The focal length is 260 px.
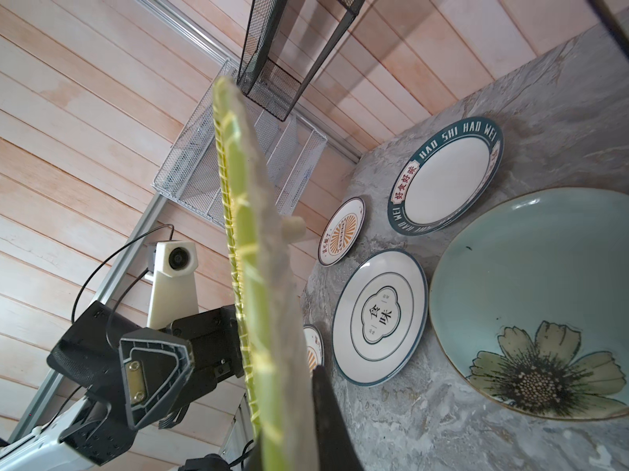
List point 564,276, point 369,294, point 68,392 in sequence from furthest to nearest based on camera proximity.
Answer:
point 68,392 → point 369,294 → point 564,276

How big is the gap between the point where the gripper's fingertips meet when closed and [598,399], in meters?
0.226

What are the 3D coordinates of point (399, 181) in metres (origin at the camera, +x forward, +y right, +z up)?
(0.519, 0.163, 0.099)

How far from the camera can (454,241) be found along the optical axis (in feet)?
1.133

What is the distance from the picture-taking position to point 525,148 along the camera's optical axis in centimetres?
34.6

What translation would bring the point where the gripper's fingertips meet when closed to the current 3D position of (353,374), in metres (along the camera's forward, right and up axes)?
(0.301, 0.063, -0.143)

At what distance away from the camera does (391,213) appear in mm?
493

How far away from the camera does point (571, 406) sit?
197 millimetres

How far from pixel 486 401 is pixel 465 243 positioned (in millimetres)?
160

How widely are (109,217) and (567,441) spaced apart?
81.6 cm

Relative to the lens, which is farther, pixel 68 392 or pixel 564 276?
pixel 68 392

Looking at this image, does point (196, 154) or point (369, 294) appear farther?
point (196, 154)

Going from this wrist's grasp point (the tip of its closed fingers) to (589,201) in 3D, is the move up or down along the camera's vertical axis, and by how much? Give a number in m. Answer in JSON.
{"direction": "up", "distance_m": 0.078}

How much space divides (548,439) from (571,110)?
12.61 inches

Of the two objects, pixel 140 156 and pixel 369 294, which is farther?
pixel 140 156

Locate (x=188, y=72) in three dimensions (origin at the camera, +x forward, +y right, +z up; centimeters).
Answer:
(68.3, -34.0, 41.1)

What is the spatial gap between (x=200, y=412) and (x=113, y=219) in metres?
0.515

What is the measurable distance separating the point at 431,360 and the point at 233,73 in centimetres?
66.6

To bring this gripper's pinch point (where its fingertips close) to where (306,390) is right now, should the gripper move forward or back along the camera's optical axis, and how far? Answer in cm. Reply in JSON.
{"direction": "back", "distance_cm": 3.1}

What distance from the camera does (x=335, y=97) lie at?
702 millimetres

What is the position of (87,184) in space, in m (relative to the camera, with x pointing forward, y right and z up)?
(0.599, -0.541, 0.115)

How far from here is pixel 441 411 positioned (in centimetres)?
28.5

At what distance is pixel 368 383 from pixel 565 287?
235mm

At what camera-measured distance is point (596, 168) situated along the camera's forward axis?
0.887 feet

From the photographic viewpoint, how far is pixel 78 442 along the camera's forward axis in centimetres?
27.0

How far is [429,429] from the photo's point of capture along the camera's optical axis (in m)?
0.287

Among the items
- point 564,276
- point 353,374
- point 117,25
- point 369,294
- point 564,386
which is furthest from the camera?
point 117,25
